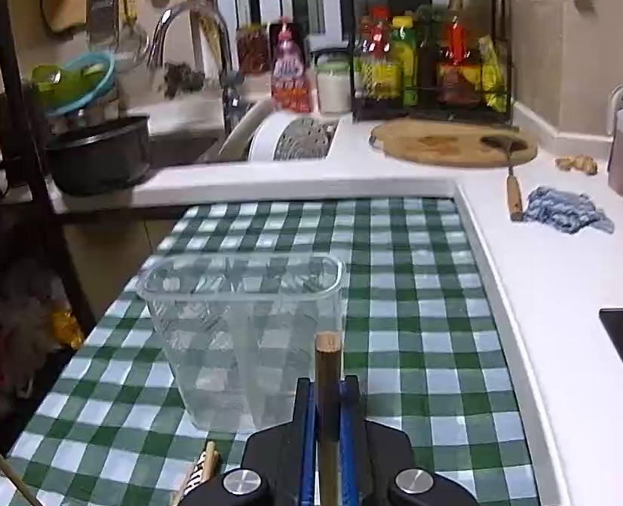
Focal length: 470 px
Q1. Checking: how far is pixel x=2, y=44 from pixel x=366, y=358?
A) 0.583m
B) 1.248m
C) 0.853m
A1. C

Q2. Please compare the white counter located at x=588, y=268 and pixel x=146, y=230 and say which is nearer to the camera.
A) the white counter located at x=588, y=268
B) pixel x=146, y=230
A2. A

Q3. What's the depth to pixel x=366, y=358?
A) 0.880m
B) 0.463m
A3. B

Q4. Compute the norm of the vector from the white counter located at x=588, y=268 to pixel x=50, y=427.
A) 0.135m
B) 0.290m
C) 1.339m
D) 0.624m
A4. D

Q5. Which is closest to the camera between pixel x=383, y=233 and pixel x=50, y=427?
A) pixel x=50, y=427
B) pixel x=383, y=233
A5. A

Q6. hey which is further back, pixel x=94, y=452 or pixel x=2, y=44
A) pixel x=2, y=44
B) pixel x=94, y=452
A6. A

